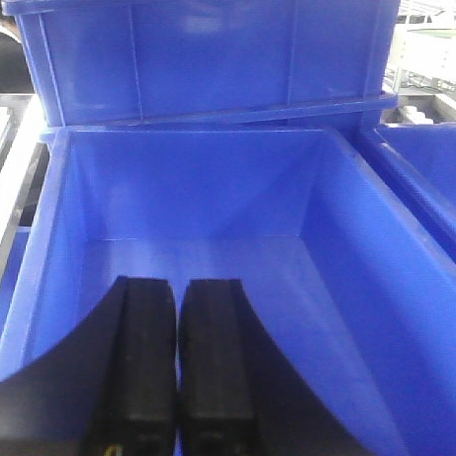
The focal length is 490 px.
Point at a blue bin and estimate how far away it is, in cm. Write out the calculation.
Position in the image: (129, 50)
Edge pixels: (27, 53), (387, 53)
Size in the image = 387 - 27 = 360 px
True size ≈ 42.9 cm
Depth = focal length × true size / size in the image = 490 × 42.9 / 360 = 58.4 cm
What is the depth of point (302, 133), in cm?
60.8
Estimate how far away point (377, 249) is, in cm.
48.8
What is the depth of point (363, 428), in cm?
45.6
